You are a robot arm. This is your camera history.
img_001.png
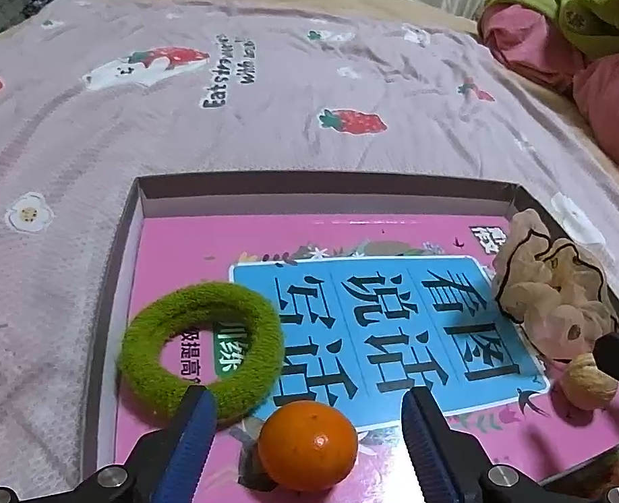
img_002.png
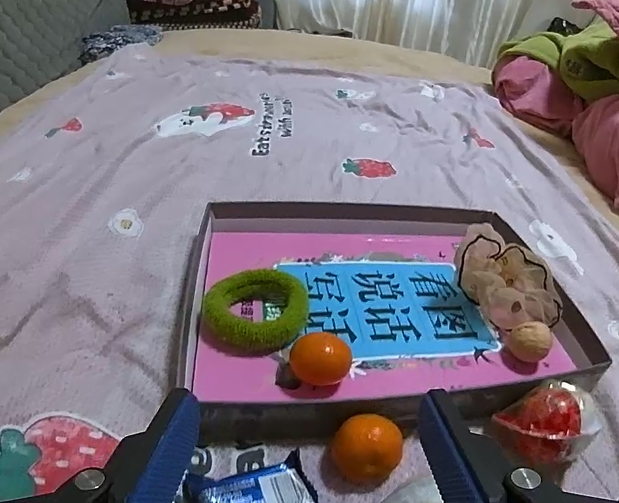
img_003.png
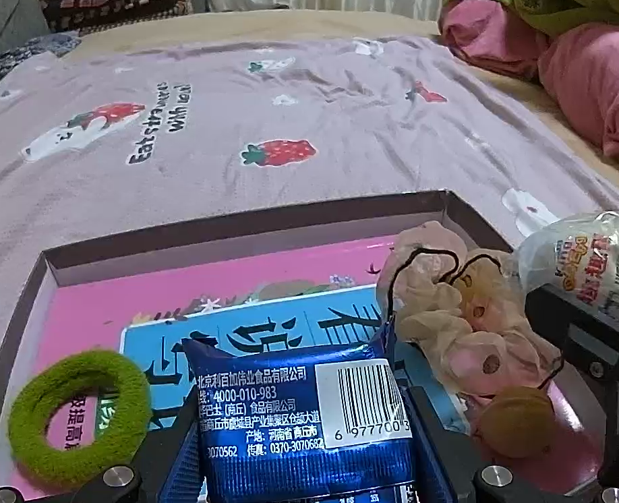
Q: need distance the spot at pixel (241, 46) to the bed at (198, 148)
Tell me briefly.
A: About 43.4 centimetres.
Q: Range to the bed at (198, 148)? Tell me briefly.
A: Roughly 41.7 centimetres.
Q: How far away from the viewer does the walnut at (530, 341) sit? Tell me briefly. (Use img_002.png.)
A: Approximately 26.3 centimetres.
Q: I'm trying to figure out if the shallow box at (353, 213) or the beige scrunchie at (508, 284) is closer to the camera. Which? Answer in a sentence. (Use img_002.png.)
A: The beige scrunchie sits closer.
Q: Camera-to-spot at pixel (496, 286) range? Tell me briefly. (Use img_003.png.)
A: Looks like 20.2 centimetres.
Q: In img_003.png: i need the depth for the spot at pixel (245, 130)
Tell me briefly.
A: About 45.0 centimetres.
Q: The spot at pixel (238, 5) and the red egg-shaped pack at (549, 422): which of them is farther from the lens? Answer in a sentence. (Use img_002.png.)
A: The spot at pixel (238, 5) is farther.
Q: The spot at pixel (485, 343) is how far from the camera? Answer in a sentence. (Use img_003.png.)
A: That's 17.1 centimetres.
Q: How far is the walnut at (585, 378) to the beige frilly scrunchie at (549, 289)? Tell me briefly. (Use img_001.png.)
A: Around 5.3 centimetres.
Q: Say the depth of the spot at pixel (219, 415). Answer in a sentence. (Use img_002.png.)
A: The depth is 20.7 centimetres.
